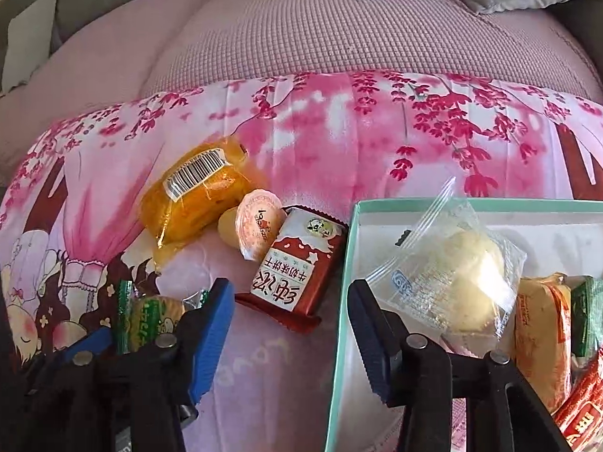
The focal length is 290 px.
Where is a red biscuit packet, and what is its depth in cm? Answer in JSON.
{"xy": [297, 268], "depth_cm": 16.9}
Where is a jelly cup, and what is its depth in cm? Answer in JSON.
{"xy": [259, 227], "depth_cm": 18.7}
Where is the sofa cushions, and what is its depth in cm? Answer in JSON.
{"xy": [282, 31], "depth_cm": 32.1}
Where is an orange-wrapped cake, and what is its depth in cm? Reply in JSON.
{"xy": [192, 201], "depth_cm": 19.2}
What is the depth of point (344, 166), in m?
0.215
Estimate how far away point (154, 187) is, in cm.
19.4
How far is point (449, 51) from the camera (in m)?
0.255
